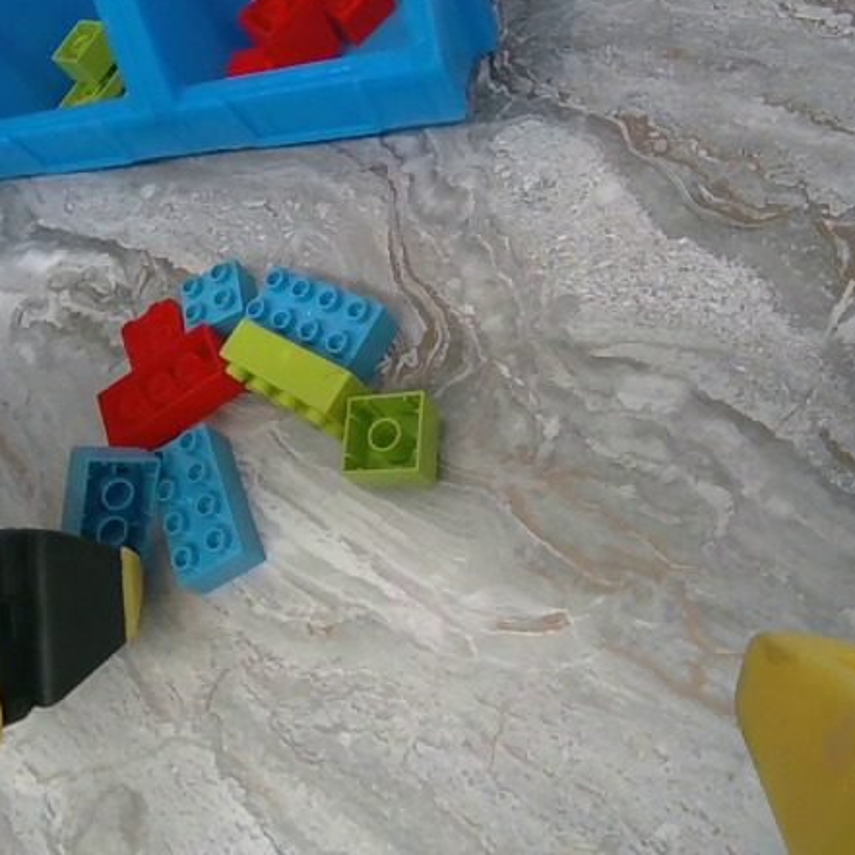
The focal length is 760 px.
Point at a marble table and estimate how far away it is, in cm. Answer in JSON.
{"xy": [667, 410], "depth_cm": 26.9}
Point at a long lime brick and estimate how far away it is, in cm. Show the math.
Location: (285, 373)
Opposite edges: (278, 404), (308, 349)
Size in the image = sqrt((308 - 278)**2 + (404 - 349)**2) = 63 px
True size ~ 2.5 cm
Distance = focal length * true size / size in the image = 760 * 2.5 / 63 = 30.2 cm
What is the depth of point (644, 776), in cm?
22.7
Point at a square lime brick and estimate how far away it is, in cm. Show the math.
Location: (390, 437)
Opposite edges: (342, 438), (439, 438)
Size in the image = 439 - 342 = 97 px
True size ~ 3.7 cm
Distance = focal length * true size / size in the image = 760 * 3.7 / 97 = 29.0 cm
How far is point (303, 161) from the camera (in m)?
0.40
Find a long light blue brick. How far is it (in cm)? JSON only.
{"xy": [318, 320], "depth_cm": 32.5}
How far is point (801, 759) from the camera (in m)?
0.08
